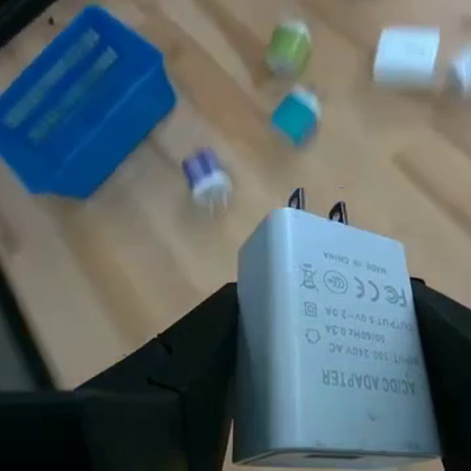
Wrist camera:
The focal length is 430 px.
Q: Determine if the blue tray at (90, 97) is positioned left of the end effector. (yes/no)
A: Yes
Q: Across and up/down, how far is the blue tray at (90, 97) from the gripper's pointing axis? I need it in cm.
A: 21 cm to the left, 3 cm up
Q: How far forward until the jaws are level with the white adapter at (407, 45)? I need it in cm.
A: Around 26 cm
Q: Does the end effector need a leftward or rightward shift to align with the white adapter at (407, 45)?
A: Right
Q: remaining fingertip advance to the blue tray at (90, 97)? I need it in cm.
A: Around 35 cm
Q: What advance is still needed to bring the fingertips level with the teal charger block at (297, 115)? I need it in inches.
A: Around 10 in
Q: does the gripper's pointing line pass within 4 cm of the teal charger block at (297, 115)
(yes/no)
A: Yes
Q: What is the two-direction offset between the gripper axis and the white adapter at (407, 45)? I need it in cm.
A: 8 cm to the right, 8 cm up
